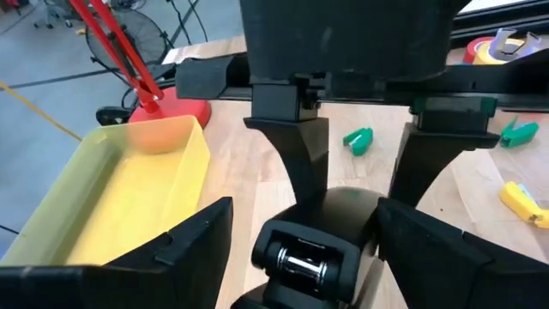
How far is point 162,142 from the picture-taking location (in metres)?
0.430

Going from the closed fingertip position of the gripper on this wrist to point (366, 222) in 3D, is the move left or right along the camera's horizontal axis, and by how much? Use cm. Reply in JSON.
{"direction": "right", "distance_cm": 2.2}

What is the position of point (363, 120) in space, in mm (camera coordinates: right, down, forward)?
(124, -53, 397)

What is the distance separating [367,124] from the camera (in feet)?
1.283

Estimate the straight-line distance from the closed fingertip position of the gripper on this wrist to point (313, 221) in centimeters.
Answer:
2.1

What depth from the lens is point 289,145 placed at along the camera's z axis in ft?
0.429

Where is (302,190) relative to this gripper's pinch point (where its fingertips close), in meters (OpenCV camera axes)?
(0.003, -0.003, 0.031)

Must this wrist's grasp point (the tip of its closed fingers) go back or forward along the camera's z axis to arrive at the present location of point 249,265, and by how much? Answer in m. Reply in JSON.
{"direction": "forward", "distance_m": 0.194}

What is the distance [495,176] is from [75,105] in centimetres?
287.9

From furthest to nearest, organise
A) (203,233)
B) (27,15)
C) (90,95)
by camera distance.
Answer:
(27,15)
(90,95)
(203,233)

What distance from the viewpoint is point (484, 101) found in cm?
10.3

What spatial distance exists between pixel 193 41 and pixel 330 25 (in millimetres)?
2763

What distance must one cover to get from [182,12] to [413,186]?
11.414ft

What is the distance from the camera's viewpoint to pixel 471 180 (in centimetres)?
30.6

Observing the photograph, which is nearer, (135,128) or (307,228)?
(307,228)

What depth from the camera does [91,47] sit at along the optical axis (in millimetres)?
2045

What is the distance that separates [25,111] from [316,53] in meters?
3.366

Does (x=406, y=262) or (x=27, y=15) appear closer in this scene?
(x=406, y=262)

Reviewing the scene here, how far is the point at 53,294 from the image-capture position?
36 millimetres

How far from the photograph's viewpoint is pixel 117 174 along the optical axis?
1.454 feet

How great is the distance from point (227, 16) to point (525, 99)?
2978mm

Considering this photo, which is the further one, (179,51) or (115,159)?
(179,51)

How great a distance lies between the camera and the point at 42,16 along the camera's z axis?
12.811ft

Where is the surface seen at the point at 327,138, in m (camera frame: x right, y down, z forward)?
(0.029, -0.011, 0.158)

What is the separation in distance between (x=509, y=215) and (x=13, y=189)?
2.529 meters

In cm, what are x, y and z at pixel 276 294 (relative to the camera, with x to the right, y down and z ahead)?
(0.0, 4.1, 8.2)

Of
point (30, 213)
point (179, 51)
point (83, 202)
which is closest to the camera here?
point (83, 202)
